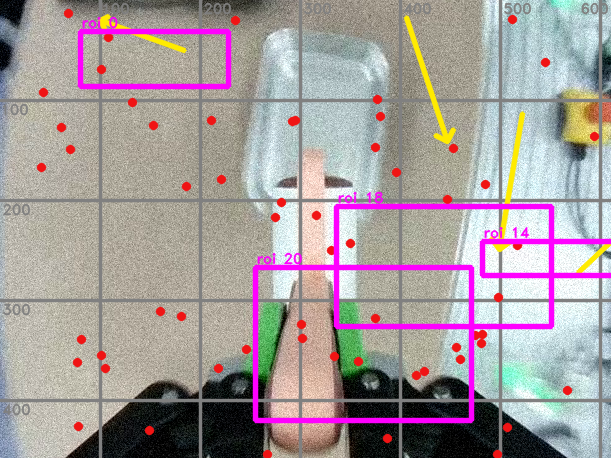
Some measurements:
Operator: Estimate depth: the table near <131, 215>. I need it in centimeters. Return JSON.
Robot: {"estimate_cm": 51.2}
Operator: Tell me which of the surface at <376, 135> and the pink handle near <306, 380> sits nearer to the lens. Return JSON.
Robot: {"estimate": "pink handle near <306, 380>"}
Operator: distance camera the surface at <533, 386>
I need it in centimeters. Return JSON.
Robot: {"estimate_cm": 64.6}
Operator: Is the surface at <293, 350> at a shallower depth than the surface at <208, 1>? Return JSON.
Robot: {"estimate": true}
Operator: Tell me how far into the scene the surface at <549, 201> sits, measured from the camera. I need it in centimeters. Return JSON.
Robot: {"estimate_cm": 64.8}
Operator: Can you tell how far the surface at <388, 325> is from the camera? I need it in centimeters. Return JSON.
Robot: {"estimate_cm": 52.1}
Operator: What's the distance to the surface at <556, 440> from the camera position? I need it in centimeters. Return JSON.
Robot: {"estimate_cm": 52.6}
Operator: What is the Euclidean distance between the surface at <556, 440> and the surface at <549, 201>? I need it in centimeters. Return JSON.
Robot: {"estimate_cm": 36.7}
